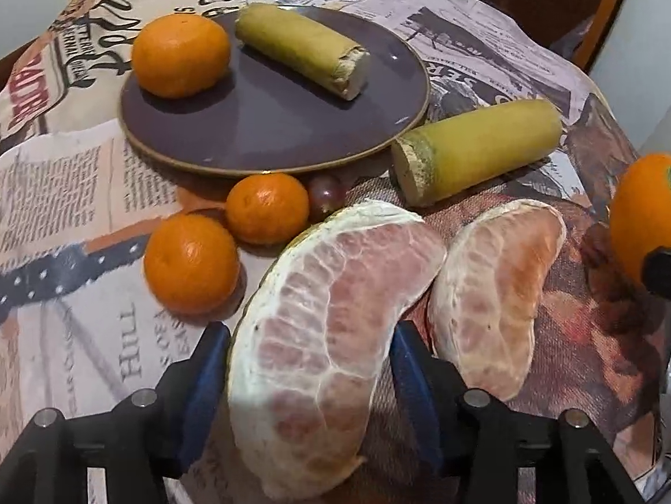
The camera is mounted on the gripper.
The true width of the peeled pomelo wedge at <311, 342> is 0.047 metres.
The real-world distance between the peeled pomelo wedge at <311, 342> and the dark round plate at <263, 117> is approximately 0.137 metres.
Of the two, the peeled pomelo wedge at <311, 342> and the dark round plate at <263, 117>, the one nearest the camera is the peeled pomelo wedge.
